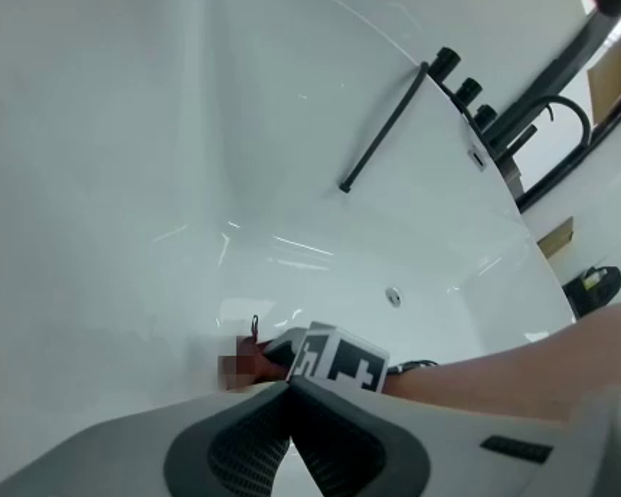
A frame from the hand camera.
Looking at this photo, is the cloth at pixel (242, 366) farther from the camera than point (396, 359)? Nope.
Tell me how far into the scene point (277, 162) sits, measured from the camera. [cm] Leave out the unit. 39
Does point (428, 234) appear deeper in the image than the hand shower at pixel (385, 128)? Yep.
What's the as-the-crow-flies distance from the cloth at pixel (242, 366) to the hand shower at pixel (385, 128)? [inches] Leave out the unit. 18
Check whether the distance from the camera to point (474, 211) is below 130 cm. Yep.
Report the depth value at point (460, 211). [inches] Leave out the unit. 23
